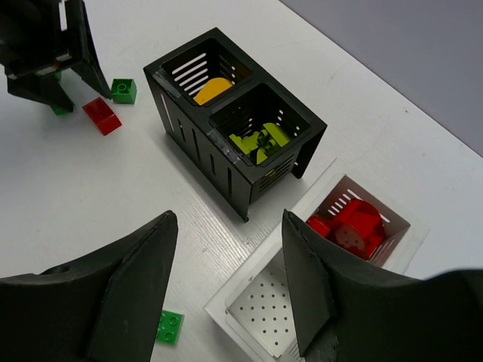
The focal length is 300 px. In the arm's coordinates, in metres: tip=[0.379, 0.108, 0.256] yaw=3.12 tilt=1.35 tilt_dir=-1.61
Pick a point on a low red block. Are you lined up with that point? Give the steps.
Low red block: pixel (106, 121)
Where the gripper would land, going straight down: (226, 284)
Offset right in the image ≈ -0.185 m
Offset up in the image ≈ 0.226 m
Image right, in the arm's axes = (cos(yaw), sin(yaw)) = (cos(3.12), sin(3.12)) = (-1.000, 0.022)
Image up, in the arm's axes = (-sin(yaw), cos(yaw)) = (-0.022, -1.000)
Move = offset right × image right + offset up × image up = -0.185 × (-1.000, 0.022) + 0.226 × (-0.022, -1.000) = (0.180, -0.230) m
Target = tip + move = (0.379, 0.108) + (0.180, -0.230) = (0.559, -0.122) m
Length of the move = √(0.180² + (-0.230)²) = 0.292 m
Lined up (within 0.02 m)? 0.292 ≥ 0.02, so no
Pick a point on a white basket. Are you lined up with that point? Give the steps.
White basket: pixel (257, 320)
Where the gripper would land, going straight down: (226, 284)
Offset right in the image ≈ 0.035 m
Offset up in the image ≈ -0.041 m
Image right, in the arm's axes = (cos(yaw), sin(yaw)) = (cos(3.12), sin(3.12)) = (-1.000, 0.022)
Image up, in the arm's axes = (-sin(yaw), cos(yaw)) = (-0.022, -1.000)
Move = offset right × image right + offset up × image up = 0.035 × (-1.000, 0.022) + (-0.041) × (-0.022, -1.000) = (-0.034, 0.042) m
Target = tip + move = (0.379, 0.108) + (-0.034, 0.042) = (0.345, 0.150) m
Length of the move = √((-0.034)² + 0.042²) = 0.054 m
Lined up (within 0.02 m)? 0.054 ≥ 0.02, so no
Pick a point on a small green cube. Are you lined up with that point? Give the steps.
Small green cube: pixel (123, 88)
Where the gripper would land, going straight down: (226, 284)
Offset right in the image ≈ -0.172 m
Offset up in the image ≈ 0.290 m
Image right, in the arm's axes = (cos(yaw), sin(yaw)) = (cos(3.12), sin(3.12)) = (-1.000, 0.022)
Image up, in the arm's axes = (-sin(yaw), cos(yaw)) = (-0.022, -1.000)
Move = offset right × image right + offset up × image up = -0.172 × (-1.000, 0.022) + 0.290 × (-0.022, -1.000) = (0.166, -0.294) m
Target = tip + move = (0.379, 0.108) + (0.166, -0.294) = (0.545, -0.186) m
Length of the move = √(0.166² + (-0.294)²) = 0.338 m
Lined up (within 0.02 m)? 0.338 ≥ 0.02, so no
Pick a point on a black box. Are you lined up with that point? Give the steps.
Black box: pixel (257, 101)
Where the gripper would land, going straight down: (226, 284)
Offset right in the image ≈ 0.030 m
Offset up in the image ≈ 0.193 m
Image right, in the arm's axes = (cos(yaw), sin(yaw)) = (cos(3.12), sin(3.12)) = (-1.000, 0.022)
Image up, in the arm's axes = (-sin(yaw), cos(yaw)) = (-0.022, -1.000)
Move = offset right × image right + offset up × image up = 0.030 × (-1.000, 0.022) + 0.193 × (-0.022, -1.000) = (-0.034, -0.192) m
Target = tip + move = (0.379, 0.108) + (-0.034, -0.192) = (0.345, -0.084) m
Length of the move = √((-0.034)² + (-0.192)²) = 0.195 m
Lined up (within 0.02 m)? 0.195 ≥ 0.02, so no
